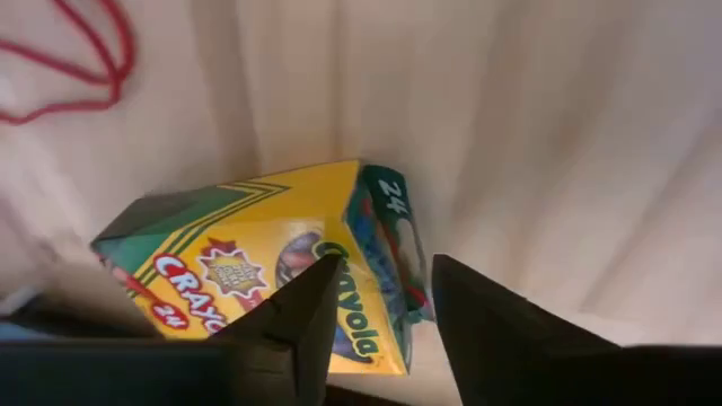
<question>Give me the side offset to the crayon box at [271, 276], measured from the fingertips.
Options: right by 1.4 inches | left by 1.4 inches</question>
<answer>left by 1.4 inches</answer>
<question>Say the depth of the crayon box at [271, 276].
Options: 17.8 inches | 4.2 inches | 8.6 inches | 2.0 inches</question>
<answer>4.2 inches</answer>
